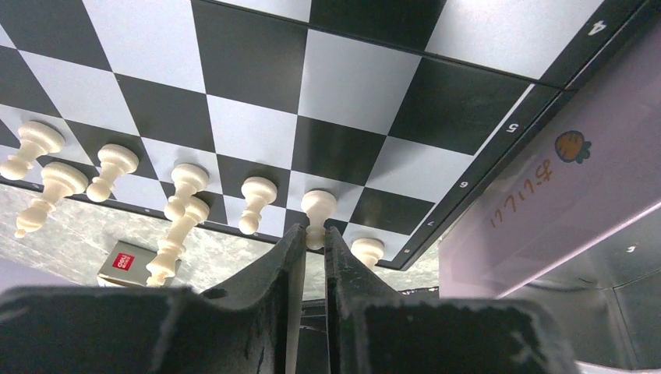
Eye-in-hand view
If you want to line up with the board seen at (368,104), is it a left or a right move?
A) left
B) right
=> B
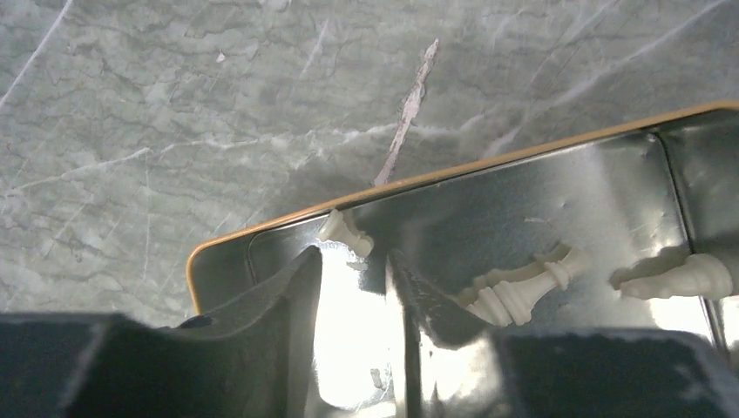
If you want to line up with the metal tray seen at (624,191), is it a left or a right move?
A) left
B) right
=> B
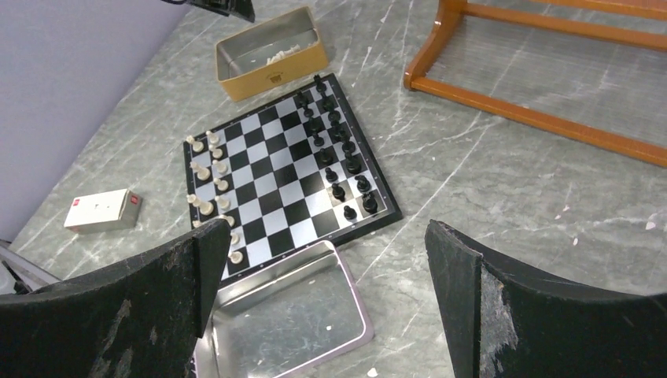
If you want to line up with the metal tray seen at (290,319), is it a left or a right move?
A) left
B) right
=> A
